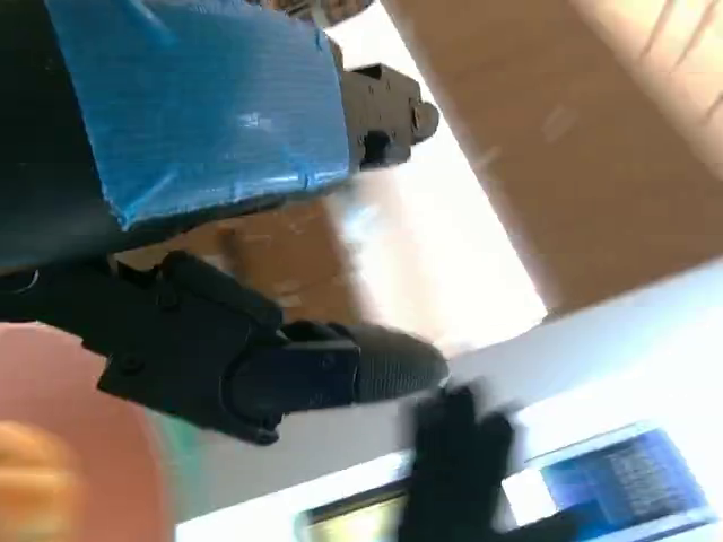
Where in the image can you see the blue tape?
(202,96)

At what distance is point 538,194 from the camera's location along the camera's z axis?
193.6cm

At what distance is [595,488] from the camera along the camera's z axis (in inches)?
35.71

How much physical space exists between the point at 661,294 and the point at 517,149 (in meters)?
1.29

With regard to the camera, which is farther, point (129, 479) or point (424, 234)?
point (424, 234)

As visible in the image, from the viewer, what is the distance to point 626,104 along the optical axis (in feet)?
6.47

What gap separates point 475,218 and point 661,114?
90.0 cm

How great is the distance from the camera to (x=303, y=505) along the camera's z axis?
40.05 inches

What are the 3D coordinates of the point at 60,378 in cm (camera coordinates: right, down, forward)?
(-18.8, 6.6, 27.5)

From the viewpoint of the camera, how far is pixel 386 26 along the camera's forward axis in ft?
8.83

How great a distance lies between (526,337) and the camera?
943mm

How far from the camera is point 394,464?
94.9cm

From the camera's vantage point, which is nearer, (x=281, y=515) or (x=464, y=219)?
(x=281, y=515)

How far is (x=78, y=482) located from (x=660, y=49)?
3352mm

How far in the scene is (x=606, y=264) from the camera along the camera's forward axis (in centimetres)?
174.3

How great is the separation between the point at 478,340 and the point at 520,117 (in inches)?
42.26

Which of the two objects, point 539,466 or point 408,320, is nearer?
point 539,466

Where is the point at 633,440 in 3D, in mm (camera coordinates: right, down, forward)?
(584, 358, 938)
